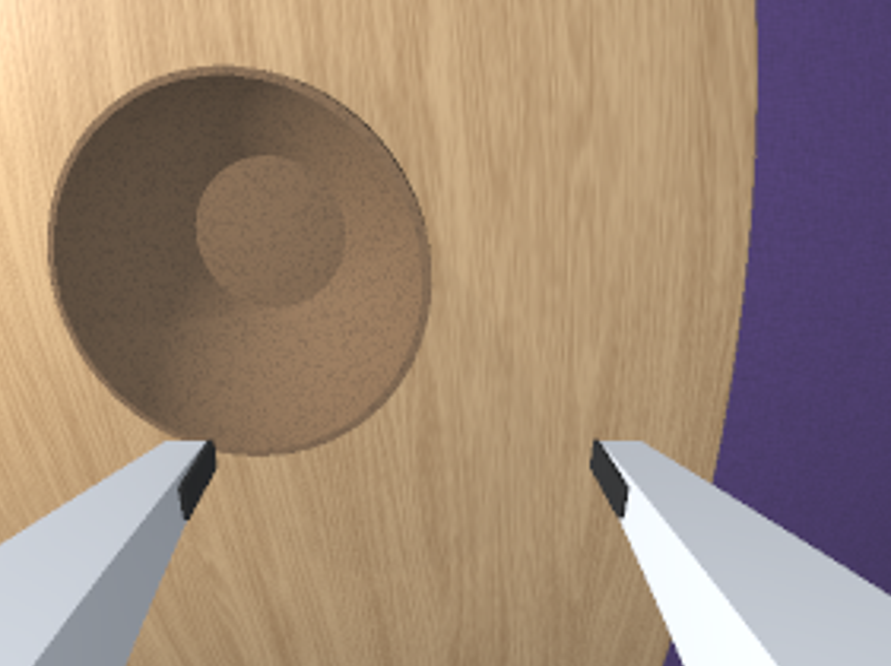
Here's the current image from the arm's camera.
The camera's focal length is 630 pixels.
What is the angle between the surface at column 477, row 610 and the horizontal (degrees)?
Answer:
0°
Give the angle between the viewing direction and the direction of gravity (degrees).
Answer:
24°
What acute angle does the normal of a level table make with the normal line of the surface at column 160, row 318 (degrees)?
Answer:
54°
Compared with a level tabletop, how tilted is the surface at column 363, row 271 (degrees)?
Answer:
45°
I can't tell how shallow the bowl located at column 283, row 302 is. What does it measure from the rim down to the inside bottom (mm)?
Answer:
70 mm
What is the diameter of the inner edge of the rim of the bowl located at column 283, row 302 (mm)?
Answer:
160 mm
